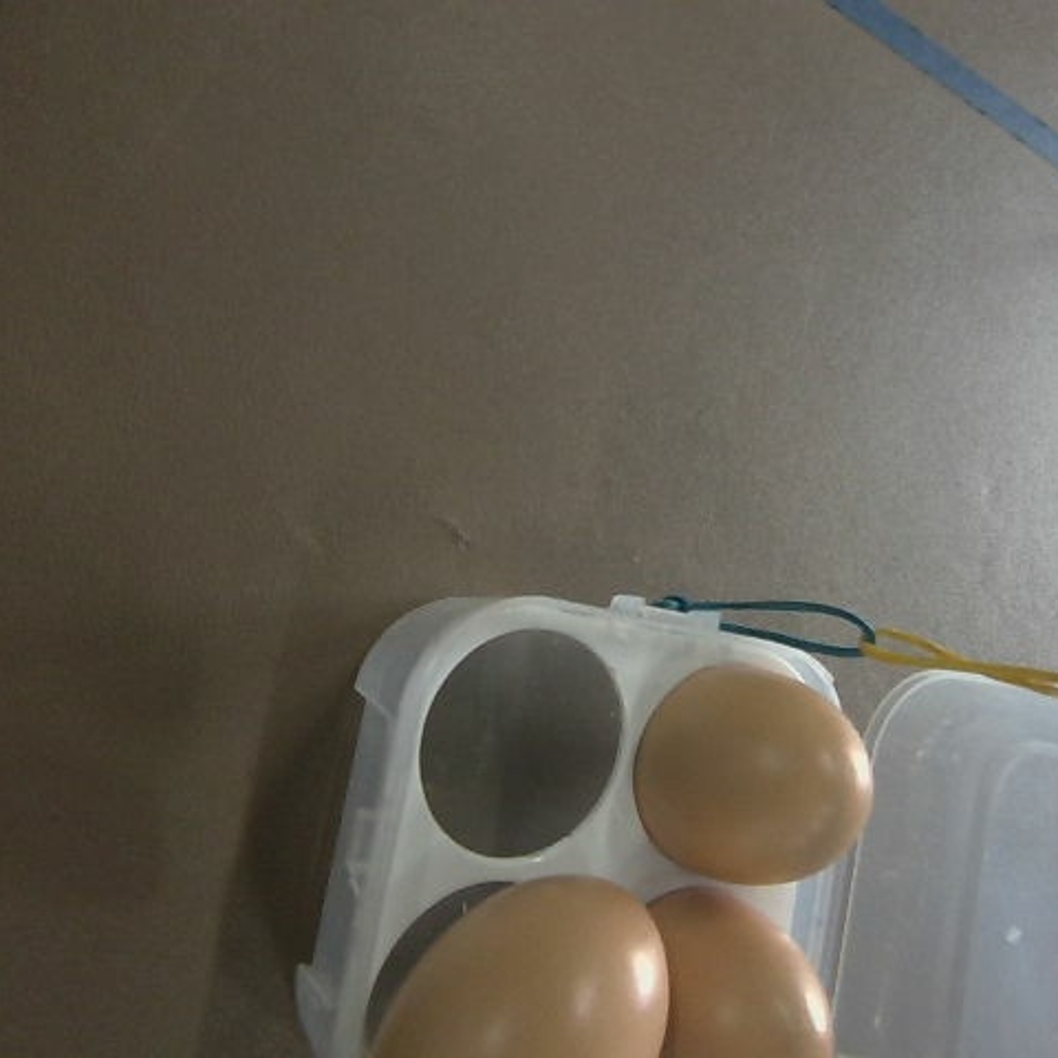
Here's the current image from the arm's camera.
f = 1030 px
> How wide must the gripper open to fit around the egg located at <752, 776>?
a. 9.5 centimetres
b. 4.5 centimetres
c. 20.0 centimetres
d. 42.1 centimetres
b
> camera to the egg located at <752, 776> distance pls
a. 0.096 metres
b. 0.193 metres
b
